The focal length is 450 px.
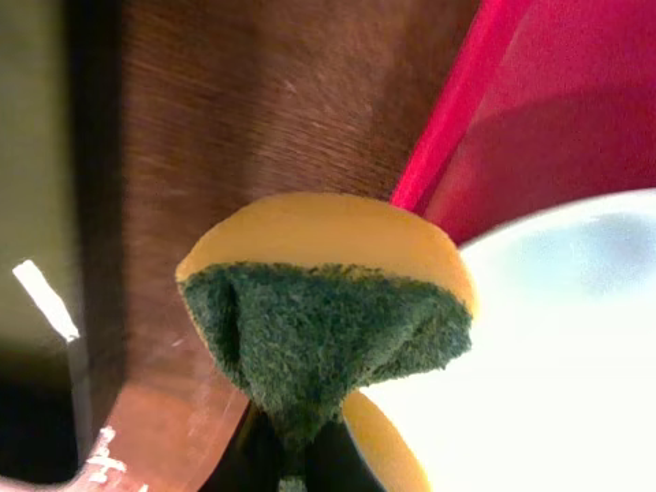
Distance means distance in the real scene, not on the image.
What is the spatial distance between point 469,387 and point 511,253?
1.99 inches

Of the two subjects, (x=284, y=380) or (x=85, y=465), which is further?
(x=85, y=465)

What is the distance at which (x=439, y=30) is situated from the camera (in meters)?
0.126

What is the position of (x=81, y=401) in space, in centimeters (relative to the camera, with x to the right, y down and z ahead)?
(-10.8, 6.8, 18.6)

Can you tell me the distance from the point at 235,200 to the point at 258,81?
0.039m

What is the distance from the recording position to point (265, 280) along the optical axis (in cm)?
6.7

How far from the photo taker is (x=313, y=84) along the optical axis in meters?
0.134

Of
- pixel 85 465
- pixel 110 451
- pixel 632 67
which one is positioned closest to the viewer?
pixel 632 67

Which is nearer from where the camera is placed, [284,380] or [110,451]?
[284,380]

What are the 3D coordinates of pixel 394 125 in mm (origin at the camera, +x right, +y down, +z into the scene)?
(20, -36, 136)

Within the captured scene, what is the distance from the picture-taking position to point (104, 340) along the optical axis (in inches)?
6.83

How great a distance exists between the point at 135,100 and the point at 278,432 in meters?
0.118

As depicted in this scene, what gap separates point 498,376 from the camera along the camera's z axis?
6.08 inches

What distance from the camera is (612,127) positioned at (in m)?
0.128

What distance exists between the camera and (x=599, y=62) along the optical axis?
0.124 metres

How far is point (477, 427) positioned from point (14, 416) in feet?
0.616

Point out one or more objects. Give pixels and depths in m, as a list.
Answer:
- sponge [324, 315]: 0.068 m

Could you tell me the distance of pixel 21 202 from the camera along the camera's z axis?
15.4 cm
